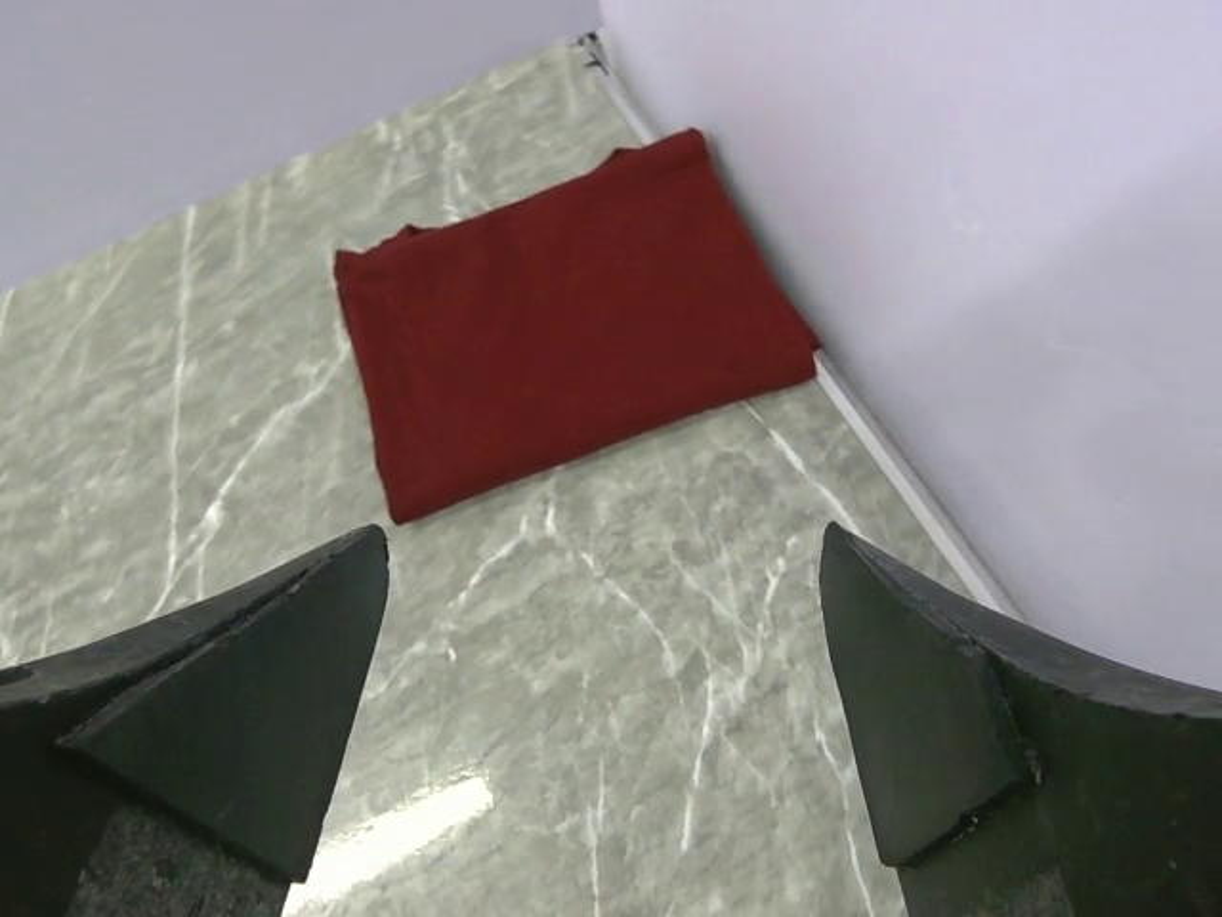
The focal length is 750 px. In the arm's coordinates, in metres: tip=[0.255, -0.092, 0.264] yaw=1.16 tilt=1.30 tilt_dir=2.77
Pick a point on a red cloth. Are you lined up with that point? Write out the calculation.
Red cloth: pixel (531, 333)
Spot straight below the gripper: (690, 699)
Offset right in the image ≈ -0.091 m
Offset up in the image ≈ 0.216 m
Image right, in the arm's axes = (cos(yaw), sin(yaw)) = (cos(1.16), sin(1.16)) = (0.399, 0.917)
Image up, in the arm's axes = (-sin(yaw), cos(yaw)) = (-0.917, 0.399)
Move = offset right · image right + offset up · image up = -0.091 · (0.399, 0.917) + 0.216 · (-0.917, 0.399) = (-0.234, 0.003) m
Target = tip + move = (0.255, -0.092) + (-0.234, 0.003) = (0.021, -0.089) m
Distance to move = √((-0.234)² + 0.003²) = 0.234 m
Lined up (within 0.02 m)? 0.234 ≥ 0.02, so no
